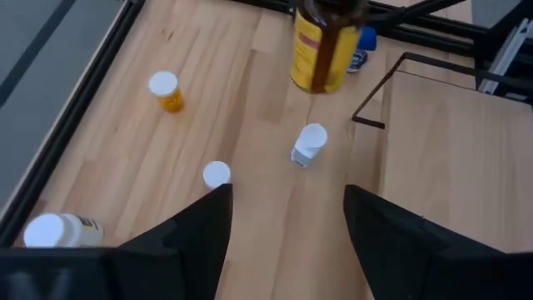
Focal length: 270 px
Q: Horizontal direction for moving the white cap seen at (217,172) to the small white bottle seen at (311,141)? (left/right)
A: right
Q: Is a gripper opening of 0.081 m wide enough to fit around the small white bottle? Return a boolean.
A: true
